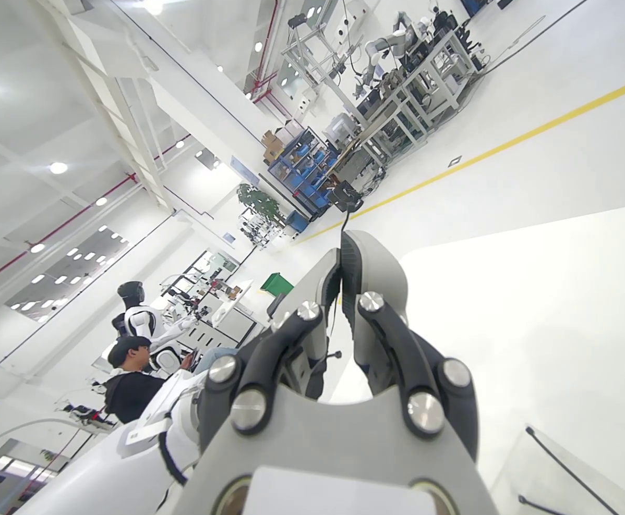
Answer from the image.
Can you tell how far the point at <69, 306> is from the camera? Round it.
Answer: 5.7 meters
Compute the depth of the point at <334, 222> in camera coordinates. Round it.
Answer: 3.9 meters
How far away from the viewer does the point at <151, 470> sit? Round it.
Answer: 0.3 meters
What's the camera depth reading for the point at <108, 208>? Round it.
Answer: 6.3 meters
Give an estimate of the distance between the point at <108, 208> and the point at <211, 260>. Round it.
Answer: 2.7 meters
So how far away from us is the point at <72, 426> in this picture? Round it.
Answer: 4.3 meters
